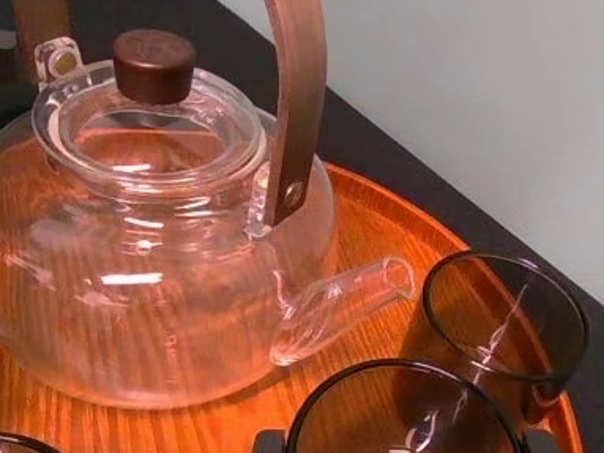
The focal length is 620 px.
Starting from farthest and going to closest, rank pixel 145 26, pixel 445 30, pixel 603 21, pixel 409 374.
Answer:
1. pixel 145 26
2. pixel 445 30
3. pixel 603 21
4. pixel 409 374

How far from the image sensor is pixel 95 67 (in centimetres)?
24.9

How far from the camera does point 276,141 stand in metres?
0.19

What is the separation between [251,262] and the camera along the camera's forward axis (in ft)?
0.73

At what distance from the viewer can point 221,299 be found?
0.22 meters

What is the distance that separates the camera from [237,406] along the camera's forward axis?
0.834ft

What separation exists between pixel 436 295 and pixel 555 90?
16.0 cm

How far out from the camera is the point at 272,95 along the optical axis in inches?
18.90

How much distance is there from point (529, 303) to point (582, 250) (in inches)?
4.55

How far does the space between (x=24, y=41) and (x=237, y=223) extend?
0.356 ft

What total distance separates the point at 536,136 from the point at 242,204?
8.25 inches

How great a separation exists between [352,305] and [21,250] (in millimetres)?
113

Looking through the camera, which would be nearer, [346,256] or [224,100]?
[224,100]

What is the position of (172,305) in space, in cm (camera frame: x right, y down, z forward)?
(-4.3, 2.7, 21.6)

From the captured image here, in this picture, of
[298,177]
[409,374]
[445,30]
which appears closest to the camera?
[409,374]

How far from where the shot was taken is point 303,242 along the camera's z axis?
0.23 metres

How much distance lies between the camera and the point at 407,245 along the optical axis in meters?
0.35

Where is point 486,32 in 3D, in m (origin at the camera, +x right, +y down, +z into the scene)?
(0.109, -0.115, 0.363)

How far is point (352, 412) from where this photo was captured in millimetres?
186

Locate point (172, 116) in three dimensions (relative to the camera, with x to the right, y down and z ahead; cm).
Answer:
(-4.5, -3.8, 22.8)

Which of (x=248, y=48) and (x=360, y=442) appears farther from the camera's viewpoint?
(x=248, y=48)

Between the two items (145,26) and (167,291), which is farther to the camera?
(145,26)

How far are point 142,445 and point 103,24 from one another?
0.39 m
